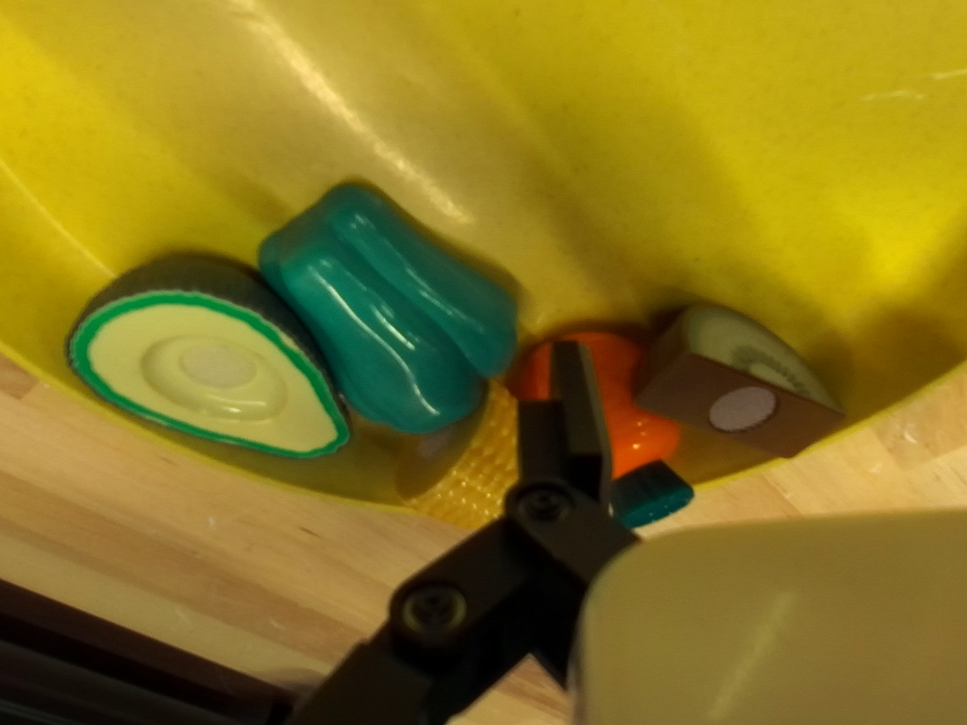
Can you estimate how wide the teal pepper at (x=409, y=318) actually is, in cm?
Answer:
Probably around 3.7 centimeters.
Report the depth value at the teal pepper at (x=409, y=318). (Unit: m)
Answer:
Depth: 0.155 meters.
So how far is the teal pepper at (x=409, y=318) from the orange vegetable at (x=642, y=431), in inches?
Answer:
Close to 2.4 inches.
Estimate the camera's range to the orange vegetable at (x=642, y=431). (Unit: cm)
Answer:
Somewhere near 16.9 centimeters.
